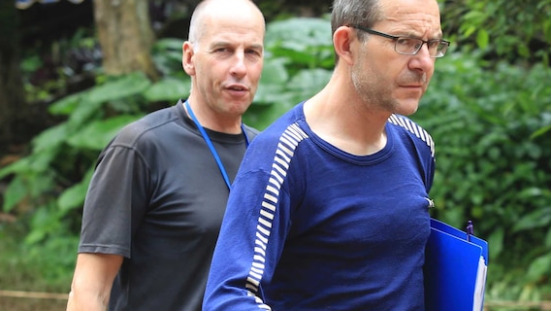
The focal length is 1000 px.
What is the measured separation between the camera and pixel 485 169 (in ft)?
30.6

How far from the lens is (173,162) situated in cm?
305

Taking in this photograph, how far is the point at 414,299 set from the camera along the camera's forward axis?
2.23 meters

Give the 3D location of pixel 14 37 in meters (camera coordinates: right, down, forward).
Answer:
(-3.65, -1.64, 14.05)

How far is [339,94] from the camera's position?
225cm

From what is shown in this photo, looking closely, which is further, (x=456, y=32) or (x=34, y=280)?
(x=34, y=280)

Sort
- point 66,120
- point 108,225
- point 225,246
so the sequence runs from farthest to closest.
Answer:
point 66,120
point 108,225
point 225,246

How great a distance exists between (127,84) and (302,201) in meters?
8.33

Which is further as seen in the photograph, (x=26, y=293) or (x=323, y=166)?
(x=26, y=293)

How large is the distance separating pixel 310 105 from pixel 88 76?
1168cm

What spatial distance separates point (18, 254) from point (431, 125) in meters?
4.64

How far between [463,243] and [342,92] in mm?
429

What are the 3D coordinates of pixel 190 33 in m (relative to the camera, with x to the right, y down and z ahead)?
(-0.28, -0.40, 3.33)

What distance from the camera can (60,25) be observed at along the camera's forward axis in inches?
666

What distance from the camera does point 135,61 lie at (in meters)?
10.7

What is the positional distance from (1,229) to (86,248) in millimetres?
9198

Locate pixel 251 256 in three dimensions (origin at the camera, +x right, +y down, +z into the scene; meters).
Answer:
(-0.05, 0.20, 2.01)

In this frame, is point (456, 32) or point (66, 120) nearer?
point (456, 32)

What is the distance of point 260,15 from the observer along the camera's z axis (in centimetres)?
321

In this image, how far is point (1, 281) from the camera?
33.3ft

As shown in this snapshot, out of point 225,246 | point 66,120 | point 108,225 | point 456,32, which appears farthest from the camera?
point 66,120

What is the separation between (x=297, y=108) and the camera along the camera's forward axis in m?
2.27

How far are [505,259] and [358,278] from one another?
736 cm
